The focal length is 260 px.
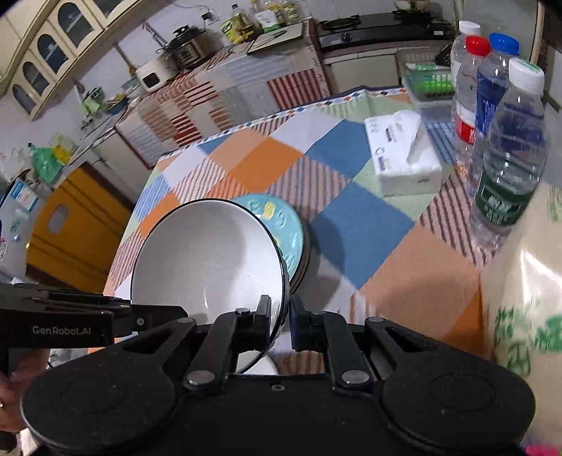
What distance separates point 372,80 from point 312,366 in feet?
4.232

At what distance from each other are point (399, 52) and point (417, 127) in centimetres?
101.7

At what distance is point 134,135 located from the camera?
1.448m

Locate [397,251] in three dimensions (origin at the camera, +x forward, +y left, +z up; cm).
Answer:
(30.4, -15.0, -1.1)

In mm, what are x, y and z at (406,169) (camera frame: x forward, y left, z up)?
(301, -167, 96)

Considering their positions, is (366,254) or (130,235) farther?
(130,235)

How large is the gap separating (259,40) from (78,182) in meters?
1.068

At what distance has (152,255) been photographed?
6.71 inches

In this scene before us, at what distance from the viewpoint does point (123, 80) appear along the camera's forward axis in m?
1.445

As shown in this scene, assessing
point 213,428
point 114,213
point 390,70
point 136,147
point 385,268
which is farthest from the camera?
point 136,147

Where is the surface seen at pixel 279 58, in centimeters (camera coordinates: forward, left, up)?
(100.9, -0.9, 86.8)

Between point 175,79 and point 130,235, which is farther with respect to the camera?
point 175,79

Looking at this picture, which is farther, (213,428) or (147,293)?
(147,293)

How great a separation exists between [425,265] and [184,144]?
1.605 meters

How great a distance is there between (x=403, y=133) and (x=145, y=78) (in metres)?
1.621

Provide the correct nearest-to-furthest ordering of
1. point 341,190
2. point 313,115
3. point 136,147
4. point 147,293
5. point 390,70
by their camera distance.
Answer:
point 147,293 → point 341,190 → point 313,115 → point 390,70 → point 136,147

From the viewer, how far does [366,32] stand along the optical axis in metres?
0.881

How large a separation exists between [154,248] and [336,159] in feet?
1.147

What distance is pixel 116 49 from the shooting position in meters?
1.213

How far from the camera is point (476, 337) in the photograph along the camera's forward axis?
8.29 inches

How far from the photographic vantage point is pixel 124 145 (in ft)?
4.982

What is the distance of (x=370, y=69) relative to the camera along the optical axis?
3.275ft

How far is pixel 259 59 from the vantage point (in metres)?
1.023
